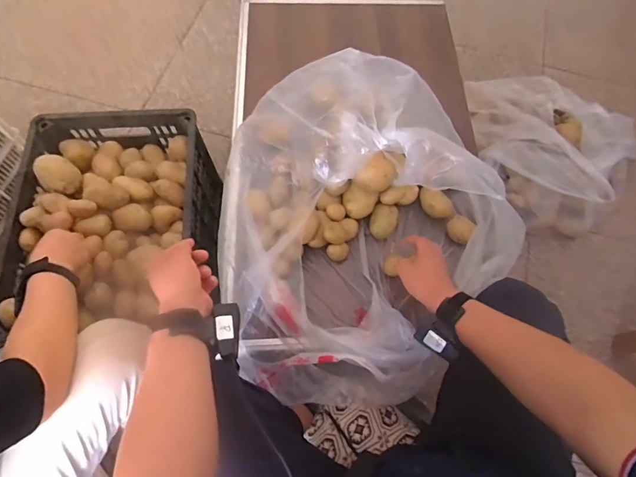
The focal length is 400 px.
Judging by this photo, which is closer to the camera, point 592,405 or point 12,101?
point 592,405

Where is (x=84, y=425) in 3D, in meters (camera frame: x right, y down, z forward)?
(-0.303, 0.243, 0.540)

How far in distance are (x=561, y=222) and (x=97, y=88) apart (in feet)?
4.828

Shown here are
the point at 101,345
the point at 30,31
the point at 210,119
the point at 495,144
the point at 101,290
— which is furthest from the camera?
the point at 30,31

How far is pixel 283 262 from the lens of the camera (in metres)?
0.729

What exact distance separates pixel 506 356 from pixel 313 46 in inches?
35.95

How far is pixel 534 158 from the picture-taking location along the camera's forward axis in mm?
1032

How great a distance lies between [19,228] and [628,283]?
1447 millimetres

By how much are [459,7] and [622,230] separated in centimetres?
107.3

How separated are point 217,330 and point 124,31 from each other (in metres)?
1.376

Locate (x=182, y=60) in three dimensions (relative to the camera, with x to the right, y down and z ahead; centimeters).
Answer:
(-46.7, -61.7, 141.7)

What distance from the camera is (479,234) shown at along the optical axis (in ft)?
2.473

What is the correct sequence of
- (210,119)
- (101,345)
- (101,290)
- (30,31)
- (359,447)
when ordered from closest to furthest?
(101,345), (359,447), (101,290), (210,119), (30,31)

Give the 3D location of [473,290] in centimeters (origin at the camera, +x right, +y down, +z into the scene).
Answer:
(26.3, 8.9, 67.0)

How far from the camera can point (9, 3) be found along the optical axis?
58.33 inches

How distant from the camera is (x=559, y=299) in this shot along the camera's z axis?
105.5 cm

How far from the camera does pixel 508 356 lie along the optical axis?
0.507m

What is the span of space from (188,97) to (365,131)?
34.89 inches

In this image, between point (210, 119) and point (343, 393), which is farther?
point (210, 119)

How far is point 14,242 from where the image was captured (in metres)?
0.803

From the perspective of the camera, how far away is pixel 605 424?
398mm

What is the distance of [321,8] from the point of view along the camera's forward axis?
108.0cm

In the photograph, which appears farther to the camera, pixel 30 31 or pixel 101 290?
pixel 30 31
